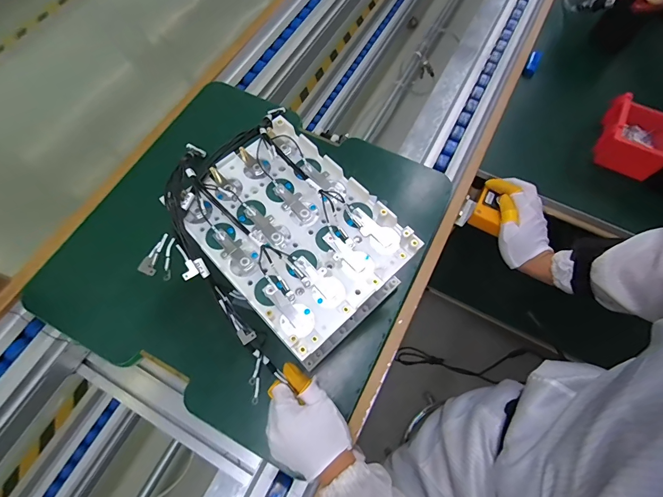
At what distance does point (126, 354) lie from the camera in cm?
49.5

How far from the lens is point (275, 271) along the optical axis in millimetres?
370

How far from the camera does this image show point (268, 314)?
0.347 meters

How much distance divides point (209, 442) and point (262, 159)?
1.490 feet

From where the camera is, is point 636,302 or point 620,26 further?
point 620,26

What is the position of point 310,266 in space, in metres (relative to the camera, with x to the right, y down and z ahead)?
(-0.022, 0.019, 0.378)

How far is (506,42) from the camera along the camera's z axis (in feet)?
2.736

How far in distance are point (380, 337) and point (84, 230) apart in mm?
474

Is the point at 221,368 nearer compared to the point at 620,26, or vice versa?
the point at 221,368

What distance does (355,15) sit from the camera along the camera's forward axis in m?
2.354

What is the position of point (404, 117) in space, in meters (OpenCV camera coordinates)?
(0.361, -0.652, 1.782)

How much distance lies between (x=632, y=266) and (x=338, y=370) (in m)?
0.394

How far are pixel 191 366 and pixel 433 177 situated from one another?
0.480m

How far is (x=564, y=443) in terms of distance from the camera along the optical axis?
342 millimetres

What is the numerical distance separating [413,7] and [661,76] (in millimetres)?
1822

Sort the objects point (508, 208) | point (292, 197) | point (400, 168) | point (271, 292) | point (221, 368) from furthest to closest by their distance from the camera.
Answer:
point (400, 168) → point (508, 208) → point (221, 368) → point (292, 197) → point (271, 292)

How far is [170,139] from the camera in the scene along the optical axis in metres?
0.616

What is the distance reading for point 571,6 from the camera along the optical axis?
90.2 cm

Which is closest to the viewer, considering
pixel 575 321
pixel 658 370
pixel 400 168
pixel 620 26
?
pixel 658 370

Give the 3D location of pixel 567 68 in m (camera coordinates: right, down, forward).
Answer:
(0.593, -0.454, 0.901)

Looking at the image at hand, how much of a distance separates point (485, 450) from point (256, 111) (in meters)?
0.651

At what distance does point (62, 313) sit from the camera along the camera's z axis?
52.2 centimetres
